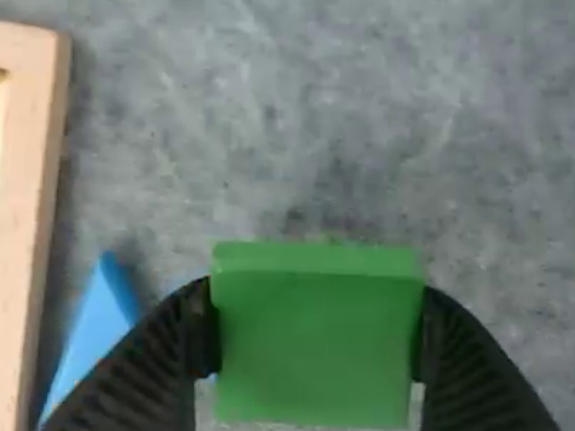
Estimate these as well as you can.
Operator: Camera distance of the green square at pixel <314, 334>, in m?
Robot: Around 0.118 m
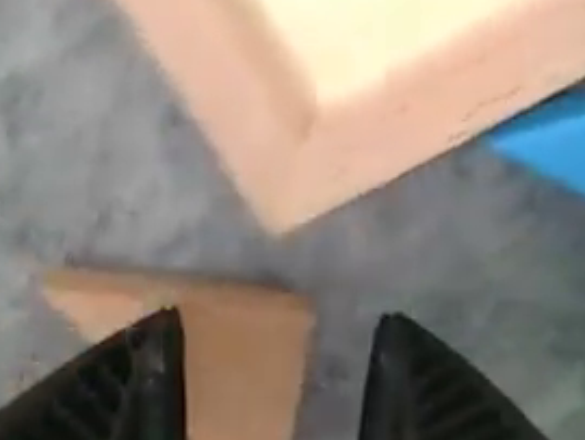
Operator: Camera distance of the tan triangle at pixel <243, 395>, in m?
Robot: Around 0.129 m
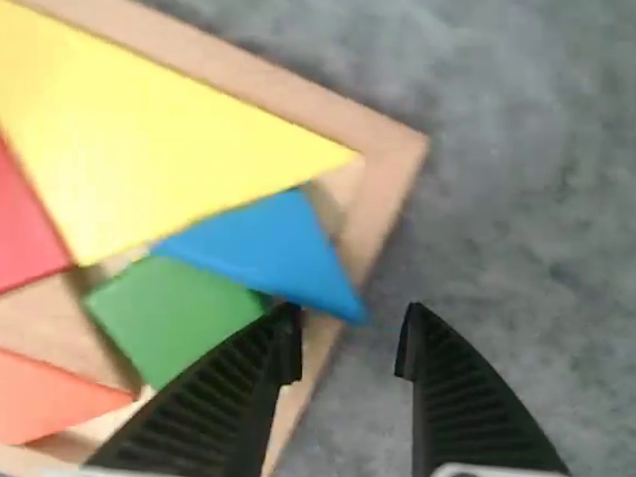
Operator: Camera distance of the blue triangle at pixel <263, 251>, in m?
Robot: Around 0.114 m
